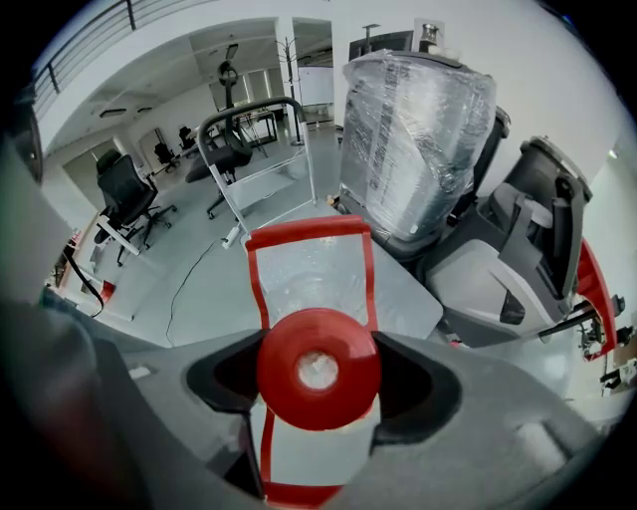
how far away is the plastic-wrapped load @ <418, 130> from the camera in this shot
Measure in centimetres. 39 centimetres
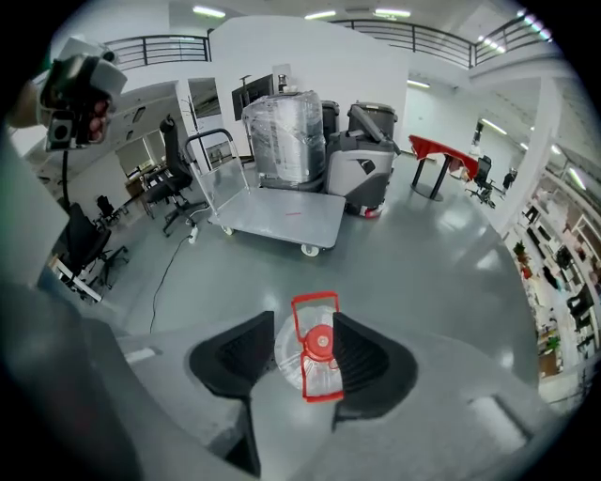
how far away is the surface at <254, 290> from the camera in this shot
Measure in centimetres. 85 centimetres
